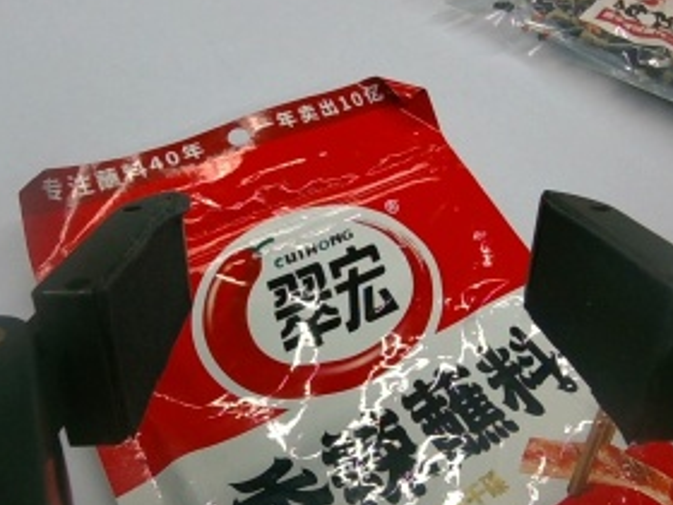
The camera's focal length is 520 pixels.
> Estimate the real-world distance between the point at (568,114) and the point at (498,395). (Unit: centimeters) Round it.
approx. 16 cm
> From where the camera sits, does the point at (498,395) lie nearer than the point at (366,85)?
yep
> Length of the straight line joining the point at (224,171) and the point at (195,275)? (Unit: centimeters) Round it.
approx. 4 cm
> Estimate how far the point at (366,85) lies from the point at (263,333) in the physical scene. (Unit: centimeters) Round it.
approx. 11 cm
> Please tell me the depth of the point at (263,333) as seen from the camera. (Unit: centimeters) Round it.
approx. 16 cm
> distance camera the point at (198,155)
(Unit: centimeters) Round it.
approx. 18 cm
> I need to know which is nearer the camera, the point at (224,171) or the point at (568,114).
the point at (224,171)
